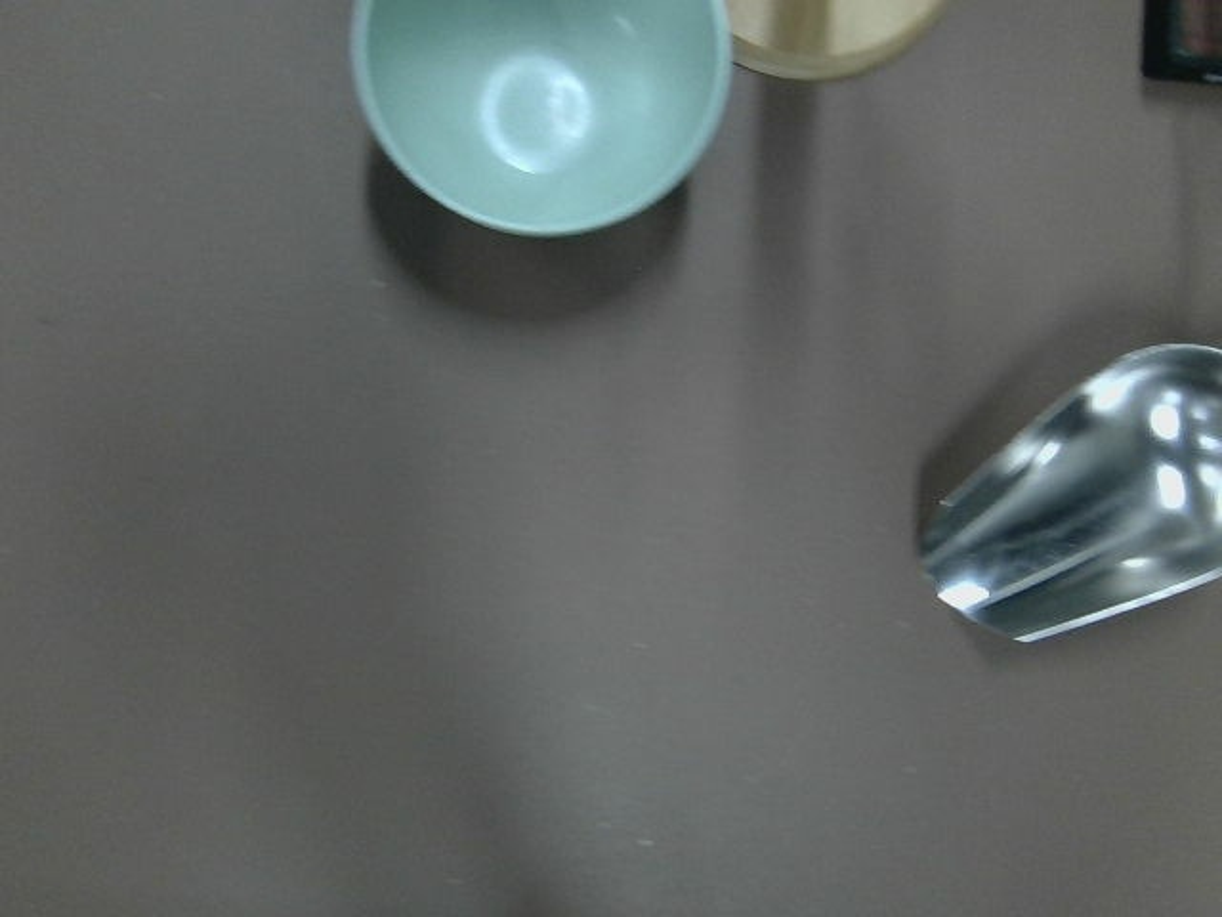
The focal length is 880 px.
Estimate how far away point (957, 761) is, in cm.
38.5
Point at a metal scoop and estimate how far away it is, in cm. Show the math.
Position in the image: (1089, 520)
Edge pixels: (1053, 405), (1126, 610)
Span in the image = sqrt((1126 - 1053)^2 + (610 - 405)^2) = 218 px
Actual span: about 9.0 cm
Depth = focal length * actual span / span in the image = 880 * 9.0 / 218 = 36.3 cm
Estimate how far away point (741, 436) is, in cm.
37.9
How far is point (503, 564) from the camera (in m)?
0.37
